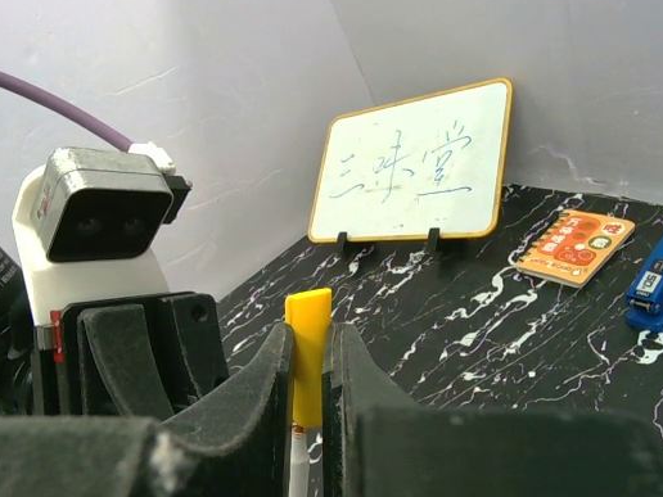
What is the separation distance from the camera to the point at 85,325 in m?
0.183

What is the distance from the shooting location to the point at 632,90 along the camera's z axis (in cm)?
51.4

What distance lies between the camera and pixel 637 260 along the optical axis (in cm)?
48.1

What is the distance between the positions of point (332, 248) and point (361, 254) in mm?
71

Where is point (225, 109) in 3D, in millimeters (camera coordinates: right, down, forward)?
(-161, -210, 782)

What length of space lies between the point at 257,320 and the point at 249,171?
0.252m

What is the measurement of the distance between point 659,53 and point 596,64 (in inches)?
2.62

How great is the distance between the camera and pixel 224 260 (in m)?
0.833

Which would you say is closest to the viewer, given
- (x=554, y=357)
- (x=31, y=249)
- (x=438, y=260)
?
(x=31, y=249)

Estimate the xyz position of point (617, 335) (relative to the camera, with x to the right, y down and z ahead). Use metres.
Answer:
(0.245, 0.075, 0.422)

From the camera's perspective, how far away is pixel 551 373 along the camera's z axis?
1.382 feet

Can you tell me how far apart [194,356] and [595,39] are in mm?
522

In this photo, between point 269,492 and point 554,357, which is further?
point 554,357

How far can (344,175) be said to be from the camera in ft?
2.510

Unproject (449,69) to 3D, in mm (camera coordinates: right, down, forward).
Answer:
(165, -250, 716)

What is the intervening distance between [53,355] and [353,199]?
575 millimetres

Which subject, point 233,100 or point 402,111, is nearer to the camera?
point 402,111

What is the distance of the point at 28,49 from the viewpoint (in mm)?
648

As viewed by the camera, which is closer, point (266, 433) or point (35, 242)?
point (266, 433)

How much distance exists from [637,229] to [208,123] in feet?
1.934

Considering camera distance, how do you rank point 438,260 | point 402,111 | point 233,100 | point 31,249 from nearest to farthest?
point 31,249 → point 438,260 → point 402,111 → point 233,100

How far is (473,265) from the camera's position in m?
0.592

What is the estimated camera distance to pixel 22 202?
201 mm
